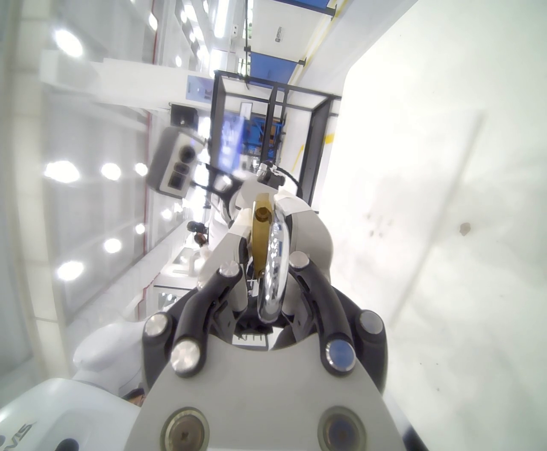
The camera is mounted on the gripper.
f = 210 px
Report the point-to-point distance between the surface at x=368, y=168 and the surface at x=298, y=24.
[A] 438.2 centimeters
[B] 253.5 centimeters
[A] 438.2 centimeters
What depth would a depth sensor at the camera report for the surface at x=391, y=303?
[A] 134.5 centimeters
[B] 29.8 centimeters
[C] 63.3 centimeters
[B] 29.8 centimeters
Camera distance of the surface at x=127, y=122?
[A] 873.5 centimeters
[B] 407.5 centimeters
[B] 407.5 centimeters
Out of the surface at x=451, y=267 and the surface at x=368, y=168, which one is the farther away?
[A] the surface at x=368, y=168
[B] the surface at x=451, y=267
[A] the surface at x=368, y=168
